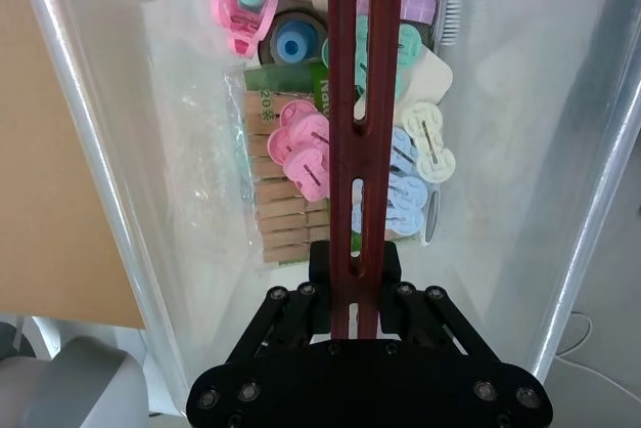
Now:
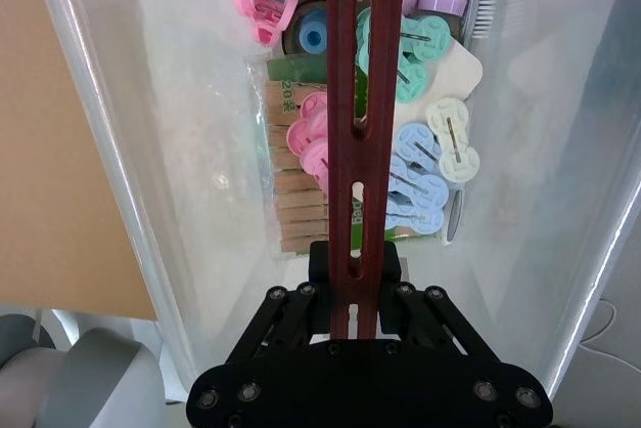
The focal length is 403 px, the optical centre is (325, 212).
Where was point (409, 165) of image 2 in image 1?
hidden
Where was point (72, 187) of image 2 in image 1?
[65, 195]
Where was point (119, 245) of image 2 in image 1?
[110, 253]
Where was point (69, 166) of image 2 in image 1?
[63, 174]
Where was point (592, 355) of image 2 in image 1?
[569, 367]
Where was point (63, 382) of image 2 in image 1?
[46, 391]
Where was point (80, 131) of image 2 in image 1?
[77, 140]
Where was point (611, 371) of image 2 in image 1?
[587, 383]
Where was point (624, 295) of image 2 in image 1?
[598, 309]
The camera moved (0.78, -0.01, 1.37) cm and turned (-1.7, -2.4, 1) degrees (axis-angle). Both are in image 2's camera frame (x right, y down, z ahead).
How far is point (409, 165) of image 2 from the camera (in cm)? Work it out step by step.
Same point in image 1: hidden, so can't triangulate
Estimated depth ≈ 28.4 cm
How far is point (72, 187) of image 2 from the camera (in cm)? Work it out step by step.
Same point in image 1: (65, 195)
Lens distortion: small
Without the rotation = (65, 195) rotated by (1.7, 2.4, -1) degrees = (88, 188)
Shift in x = 88 - 72 = 16 px
Pixels from centre = 88 - 325 = -237 px
Depth = (focal length × move right - pixels from centre × move ahead) / shift = (403 × 0.78 - (-237) × 1.37) / 16 = (314.34 - (-324.69)) / 16 = 639.03 / 16 = 39.9 cm
